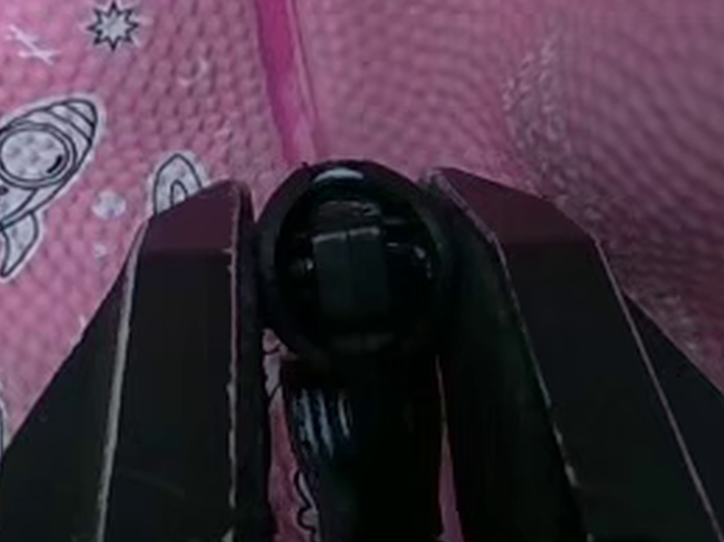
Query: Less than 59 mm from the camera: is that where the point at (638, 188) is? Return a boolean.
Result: false
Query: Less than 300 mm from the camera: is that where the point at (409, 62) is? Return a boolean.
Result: true
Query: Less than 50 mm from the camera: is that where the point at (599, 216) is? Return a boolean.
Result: false
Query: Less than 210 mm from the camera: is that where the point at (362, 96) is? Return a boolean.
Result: true
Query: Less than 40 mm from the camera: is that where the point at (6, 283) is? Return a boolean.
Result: false
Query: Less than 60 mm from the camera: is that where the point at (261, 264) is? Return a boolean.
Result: false
